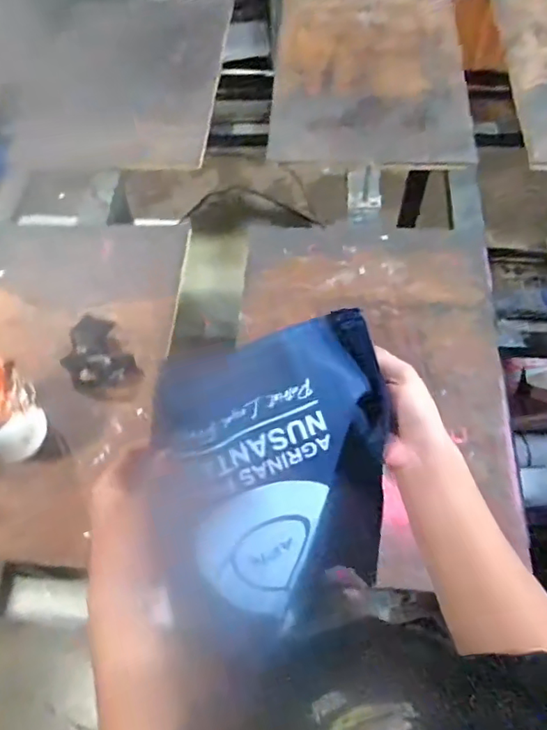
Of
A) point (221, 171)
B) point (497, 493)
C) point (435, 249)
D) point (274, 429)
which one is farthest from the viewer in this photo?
point (221, 171)

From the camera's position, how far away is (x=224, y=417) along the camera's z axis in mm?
394

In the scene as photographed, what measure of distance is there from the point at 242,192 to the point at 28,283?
3.341 feet

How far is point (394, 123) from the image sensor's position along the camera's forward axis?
112.4cm

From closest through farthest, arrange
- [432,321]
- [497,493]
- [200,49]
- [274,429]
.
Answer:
[274,429]
[497,493]
[432,321]
[200,49]

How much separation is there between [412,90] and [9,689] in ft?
7.605

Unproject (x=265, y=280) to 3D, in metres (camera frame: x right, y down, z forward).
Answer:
(-0.014, -0.140, 0.906)

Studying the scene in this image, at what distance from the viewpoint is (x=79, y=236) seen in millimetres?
913

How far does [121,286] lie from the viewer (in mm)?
915

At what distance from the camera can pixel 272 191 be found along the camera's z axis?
2.374 meters

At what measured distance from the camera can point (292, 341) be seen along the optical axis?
0.400 metres

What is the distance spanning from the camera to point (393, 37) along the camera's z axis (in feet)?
4.497

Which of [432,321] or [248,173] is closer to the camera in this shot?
[432,321]

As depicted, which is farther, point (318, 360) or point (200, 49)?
point (200, 49)

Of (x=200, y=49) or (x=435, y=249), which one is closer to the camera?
(x=435, y=249)

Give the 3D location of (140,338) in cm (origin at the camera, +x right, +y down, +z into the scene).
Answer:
(-22.2, -4.3, 89.1)

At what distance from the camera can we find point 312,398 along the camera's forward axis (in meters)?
0.410

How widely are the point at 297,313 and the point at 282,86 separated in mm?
603

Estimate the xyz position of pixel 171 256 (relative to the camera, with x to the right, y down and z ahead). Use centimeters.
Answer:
(-17.8, -18.8, 94.5)

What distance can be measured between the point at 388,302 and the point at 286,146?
19.65 inches

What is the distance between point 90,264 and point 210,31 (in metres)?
1.242

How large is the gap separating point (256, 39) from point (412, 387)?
8.594 ft

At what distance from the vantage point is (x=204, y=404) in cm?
39.1
